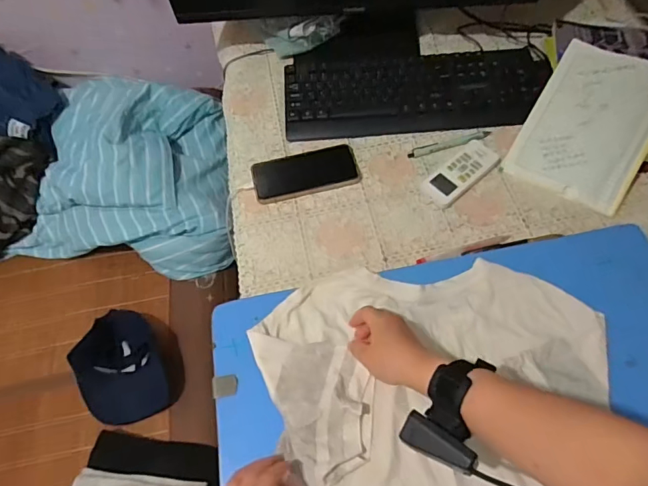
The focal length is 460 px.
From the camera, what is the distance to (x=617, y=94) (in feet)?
2.305

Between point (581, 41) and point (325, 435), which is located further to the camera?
point (581, 41)

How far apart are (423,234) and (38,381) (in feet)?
2.784

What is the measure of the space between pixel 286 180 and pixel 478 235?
12.16 inches

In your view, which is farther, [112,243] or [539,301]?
[112,243]

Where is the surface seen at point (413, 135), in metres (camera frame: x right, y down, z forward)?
(0.151, -0.181, 0.777)

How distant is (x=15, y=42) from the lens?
1169 millimetres

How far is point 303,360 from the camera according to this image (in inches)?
22.18

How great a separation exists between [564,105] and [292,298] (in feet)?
1.725

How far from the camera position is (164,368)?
943 mm

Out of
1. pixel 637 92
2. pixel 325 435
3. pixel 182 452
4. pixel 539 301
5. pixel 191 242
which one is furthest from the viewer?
pixel 191 242

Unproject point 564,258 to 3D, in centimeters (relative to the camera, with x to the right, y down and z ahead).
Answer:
(33.9, 2.2, 63.8)

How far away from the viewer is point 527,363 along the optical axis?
548mm

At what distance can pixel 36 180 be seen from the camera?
1.093m

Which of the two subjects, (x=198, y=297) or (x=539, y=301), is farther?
(x=198, y=297)

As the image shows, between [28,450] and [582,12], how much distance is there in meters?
1.390

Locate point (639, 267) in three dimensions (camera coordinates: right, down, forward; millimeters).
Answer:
(425, 34, 605)

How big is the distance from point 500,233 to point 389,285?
201 mm

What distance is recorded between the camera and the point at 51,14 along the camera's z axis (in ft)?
3.738

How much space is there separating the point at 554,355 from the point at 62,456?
35.37 inches

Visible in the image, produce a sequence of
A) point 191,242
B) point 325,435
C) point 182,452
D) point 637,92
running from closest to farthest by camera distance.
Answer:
point 325,435 < point 637,92 < point 182,452 < point 191,242

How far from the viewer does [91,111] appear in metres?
1.109

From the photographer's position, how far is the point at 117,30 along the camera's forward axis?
3.873 ft
